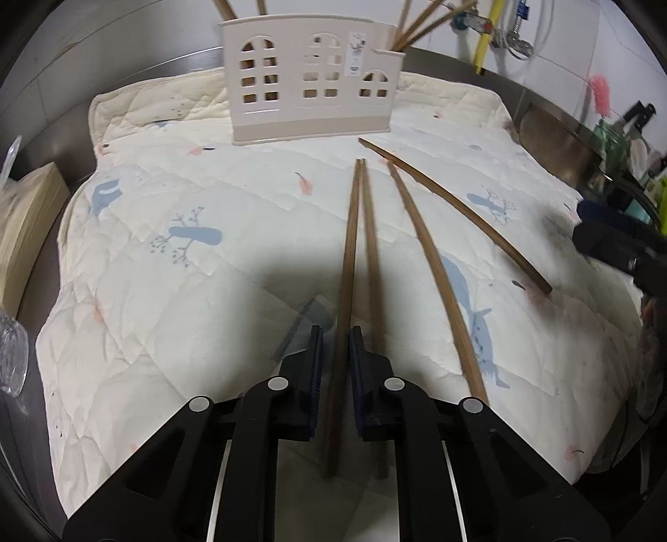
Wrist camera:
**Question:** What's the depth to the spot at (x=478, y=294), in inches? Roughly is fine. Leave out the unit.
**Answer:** 6

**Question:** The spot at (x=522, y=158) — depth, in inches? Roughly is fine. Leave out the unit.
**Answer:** 12

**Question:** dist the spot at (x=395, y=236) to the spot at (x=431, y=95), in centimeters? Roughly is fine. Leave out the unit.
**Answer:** 35

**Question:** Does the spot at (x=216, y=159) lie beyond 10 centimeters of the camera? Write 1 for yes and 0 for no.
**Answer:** 1

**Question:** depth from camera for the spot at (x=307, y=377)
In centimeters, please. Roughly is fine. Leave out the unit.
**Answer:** 8

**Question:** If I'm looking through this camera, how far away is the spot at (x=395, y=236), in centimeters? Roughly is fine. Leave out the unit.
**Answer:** 17

